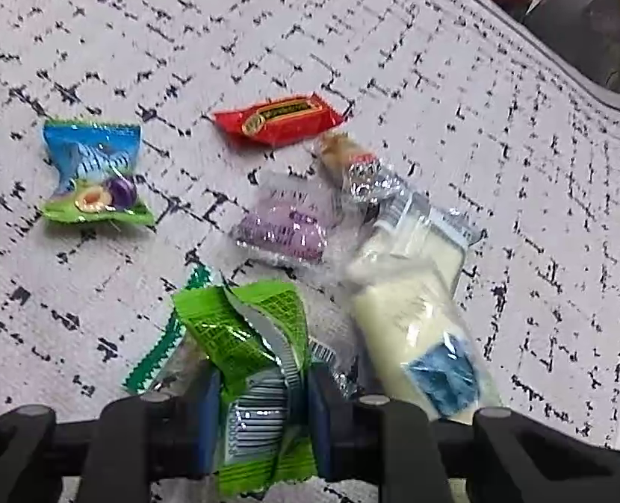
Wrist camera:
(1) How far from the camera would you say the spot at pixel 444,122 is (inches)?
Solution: I'd estimate 14.9 in.
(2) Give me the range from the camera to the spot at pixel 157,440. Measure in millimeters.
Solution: I'd estimate 95 mm.
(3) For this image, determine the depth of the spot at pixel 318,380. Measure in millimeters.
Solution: Looks like 131 mm.
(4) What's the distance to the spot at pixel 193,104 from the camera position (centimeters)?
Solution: The spot at pixel 193,104 sits about 29.6 cm away.
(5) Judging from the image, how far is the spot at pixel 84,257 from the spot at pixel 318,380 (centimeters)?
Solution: Estimated: 13.9 cm.
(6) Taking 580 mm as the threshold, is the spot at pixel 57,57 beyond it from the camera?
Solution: Nope.
